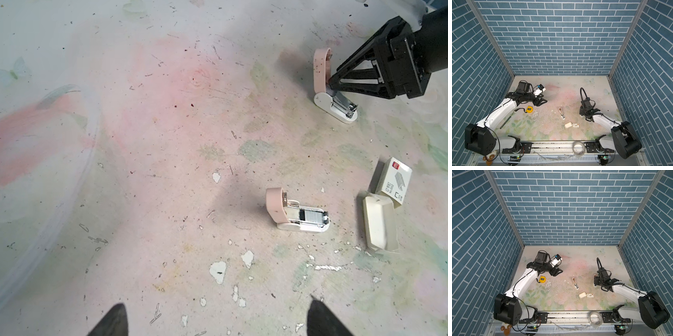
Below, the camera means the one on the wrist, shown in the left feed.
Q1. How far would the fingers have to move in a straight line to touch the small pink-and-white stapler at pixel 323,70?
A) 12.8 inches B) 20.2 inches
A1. A

